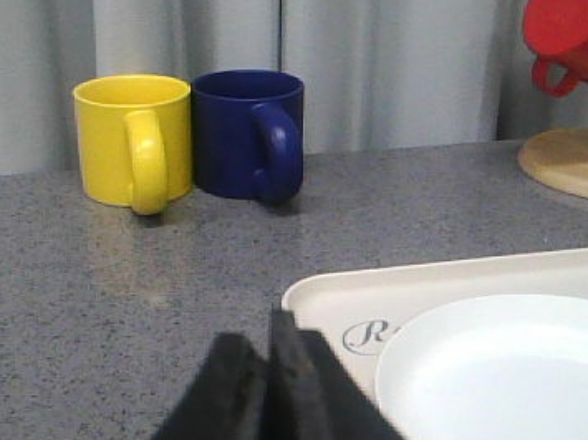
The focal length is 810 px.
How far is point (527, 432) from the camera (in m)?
0.37
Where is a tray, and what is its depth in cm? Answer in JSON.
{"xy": [356, 310], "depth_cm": 47.5}
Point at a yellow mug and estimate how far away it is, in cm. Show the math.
Pixel: (133, 116)
Edge pixels: (78, 146), (189, 143)
Size in the image = √((189 − 78)² + (146 − 143)²) = 111 px
True size ≈ 8.4 cm
Distance from the camera = focal length × true size / size in the image = 810 × 8.4 / 111 = 61.3 cm
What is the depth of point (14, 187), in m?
0.65
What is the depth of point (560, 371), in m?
0.42
